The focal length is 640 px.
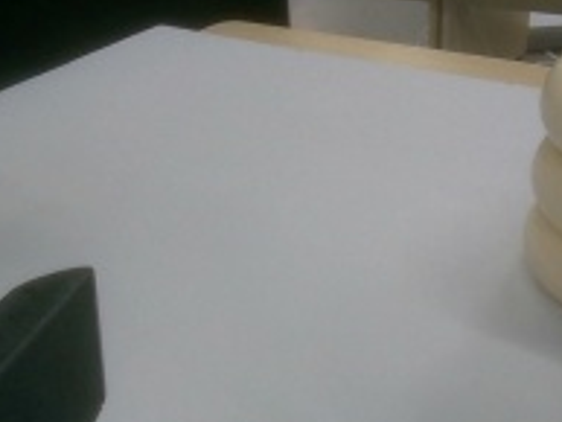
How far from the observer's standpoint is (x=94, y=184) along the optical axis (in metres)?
0.418

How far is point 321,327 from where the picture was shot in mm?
280

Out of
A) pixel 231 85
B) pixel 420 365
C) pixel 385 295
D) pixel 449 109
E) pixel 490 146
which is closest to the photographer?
pixel 420 365

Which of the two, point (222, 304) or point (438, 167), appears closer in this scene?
point (222, 304)

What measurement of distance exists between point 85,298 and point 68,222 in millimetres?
308

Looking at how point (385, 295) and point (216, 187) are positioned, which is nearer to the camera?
point (385, 295)

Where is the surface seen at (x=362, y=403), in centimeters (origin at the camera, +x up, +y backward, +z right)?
(-7.5, -24.2, 3.2)

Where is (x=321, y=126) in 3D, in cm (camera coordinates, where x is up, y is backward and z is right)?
(5.9, -45.0, 2.9)

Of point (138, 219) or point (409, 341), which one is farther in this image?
point (138, 219)

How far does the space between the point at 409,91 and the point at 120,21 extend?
2.927 ft

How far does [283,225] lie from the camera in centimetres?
35.2

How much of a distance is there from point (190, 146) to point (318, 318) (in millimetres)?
204

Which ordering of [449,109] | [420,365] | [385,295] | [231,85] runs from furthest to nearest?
[231,85], [449,109], [385,295], [420,365]

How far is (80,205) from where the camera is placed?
39.6 cm

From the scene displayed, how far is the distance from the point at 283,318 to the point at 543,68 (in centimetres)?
38.6

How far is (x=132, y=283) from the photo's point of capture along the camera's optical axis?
1.062 feet

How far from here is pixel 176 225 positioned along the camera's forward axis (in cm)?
36.5

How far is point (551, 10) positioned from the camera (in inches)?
68.21

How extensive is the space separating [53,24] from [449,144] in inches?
35.03

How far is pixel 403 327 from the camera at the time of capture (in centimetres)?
27.4

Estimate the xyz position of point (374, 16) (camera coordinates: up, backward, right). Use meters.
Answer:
(0.777, -2.592, 0.373)

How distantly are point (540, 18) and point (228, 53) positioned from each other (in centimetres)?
209.1

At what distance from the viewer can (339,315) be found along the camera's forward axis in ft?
0.935
